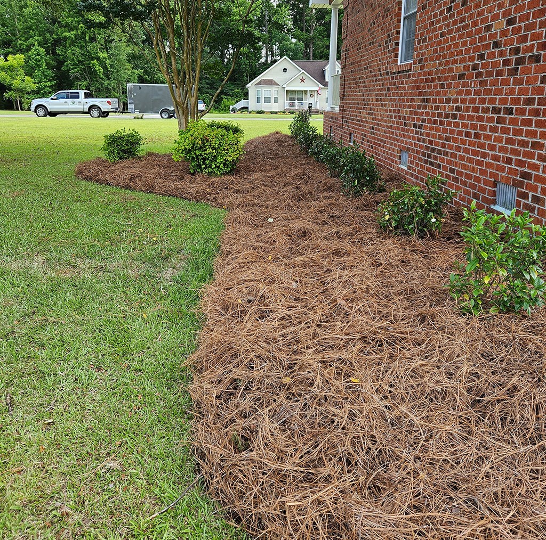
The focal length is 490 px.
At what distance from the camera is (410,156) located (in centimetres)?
612

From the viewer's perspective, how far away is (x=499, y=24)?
3.90 meters

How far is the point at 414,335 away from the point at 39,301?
121 inches

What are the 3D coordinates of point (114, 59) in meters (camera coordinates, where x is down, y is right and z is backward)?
(-18.98, -14.23, -43.94)

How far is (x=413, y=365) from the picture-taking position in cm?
253

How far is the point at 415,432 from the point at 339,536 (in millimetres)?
569

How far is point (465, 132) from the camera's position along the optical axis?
4.52 m

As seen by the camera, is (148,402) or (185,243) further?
(185,243)

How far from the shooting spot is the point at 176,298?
422 centimetres

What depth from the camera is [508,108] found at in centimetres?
375

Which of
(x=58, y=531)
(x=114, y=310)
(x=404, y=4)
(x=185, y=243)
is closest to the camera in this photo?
(x=58, y=531)

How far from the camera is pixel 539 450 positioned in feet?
6.84

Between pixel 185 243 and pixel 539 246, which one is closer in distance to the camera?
pixel 539 246

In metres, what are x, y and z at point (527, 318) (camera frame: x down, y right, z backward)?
(0.27, 1.42, -2.73)

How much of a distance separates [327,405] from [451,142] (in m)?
3.47

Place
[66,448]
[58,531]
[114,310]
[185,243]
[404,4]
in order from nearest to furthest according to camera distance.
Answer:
[58,531]
[66,448]
[114,310]
[185,243]
[404,4]

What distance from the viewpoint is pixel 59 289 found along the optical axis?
4.30m

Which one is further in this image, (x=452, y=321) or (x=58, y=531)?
(x=452, y=321)

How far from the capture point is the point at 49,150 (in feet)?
43.0

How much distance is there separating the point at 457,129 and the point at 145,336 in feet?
11.3

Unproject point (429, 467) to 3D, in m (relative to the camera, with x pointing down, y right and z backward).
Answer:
(0.83, 0.66, -2.05)

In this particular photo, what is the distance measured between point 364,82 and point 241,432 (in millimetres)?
7574

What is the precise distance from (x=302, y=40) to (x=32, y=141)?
4869 cm
